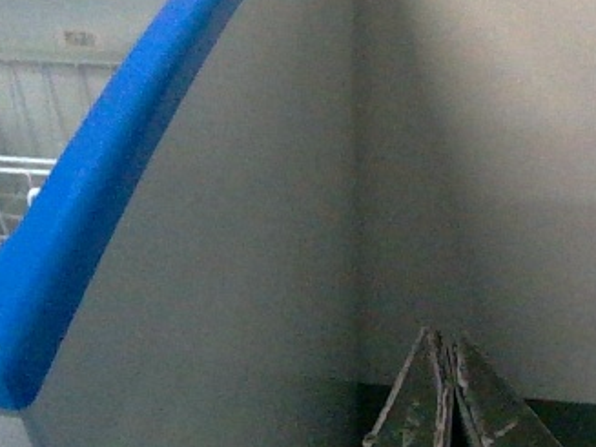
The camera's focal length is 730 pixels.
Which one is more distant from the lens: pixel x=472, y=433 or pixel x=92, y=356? pixel x=92, y=356
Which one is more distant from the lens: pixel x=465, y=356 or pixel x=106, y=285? pixel x=106, y=285
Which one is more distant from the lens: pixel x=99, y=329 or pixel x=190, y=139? pixel x=190, y=139
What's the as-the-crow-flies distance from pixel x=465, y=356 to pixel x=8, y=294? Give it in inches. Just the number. 7.4
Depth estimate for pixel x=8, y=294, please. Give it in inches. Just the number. 9.5
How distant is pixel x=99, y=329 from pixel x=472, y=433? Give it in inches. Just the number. 8.5
